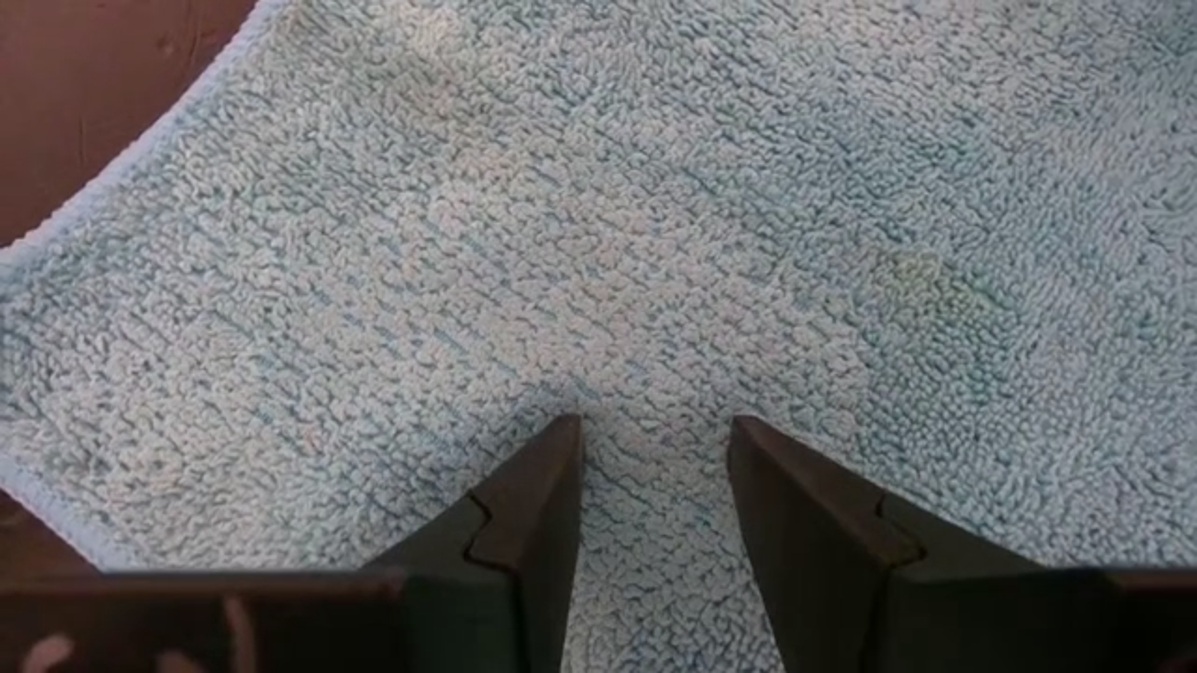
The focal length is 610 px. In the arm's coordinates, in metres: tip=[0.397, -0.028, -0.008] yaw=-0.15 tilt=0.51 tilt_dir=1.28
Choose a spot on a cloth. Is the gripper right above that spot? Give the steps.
Cloth: pixel (653, 543)
Where the gripper would land: (658, 448)
Offset right in the picture ≈ -0.002 m
Offset up in the picture ≈ -0.016 m
Picture right, in the arm's axes = (cos(yaw), sin(yaw)) = (cos(-0.15), sin(-0.15)) = (0.989, -0.149)
Picture up, in the arm's axes = (-sin(yaw), cos(yaw)) = (0.149, 0.989)
Move = offset right × picture right + offset up × picture up = -0.002 × (0.989, -0.149) + (-0.016) × (0.149, 0.989) = (-0.004, -0.016) m
Target = tip + move = (0.397, -0.028) + (-0.004, -0.016) = (0.393, -0.044) m
Length of the move = √((-0.004)² + (-0.016)²) = 0.016 m
Lined up (within 0.02 m)? 0.016 < 0.02, so yes
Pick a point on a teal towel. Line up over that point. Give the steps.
Teal towel: pixel (653, 475)
Where the gripper would land: (658, 448)
Offset right in the picture ≈ -0.001 m
Offset up in the picture ≈ -0.004 m
Picture right, in the arm's axes = (cos(yaw), sin(yaw)) = (cos(-0.15), sin(-0.15)) = (0.989, -0.149)
Picture up, in the arm's axes = (-sin(yaw), cos(yaw)) = (0.149, 0.989)
Move = offset right × picture right + offset up × picture up = -0.001 × (0.989, -0.149) + (-0.004) × (0.149, 0.989) = (-0.002, -0.004) m
Target = tip + move = (0.397, -0.028) + (-0.002, -0.004) = (0.395, -0.032) m
Length of the move = √((-0.002)² + (-0.004)²) = 0.004 m
Lined up to begin with (within 0.02 m)? 0.004 < 0.02, so yes
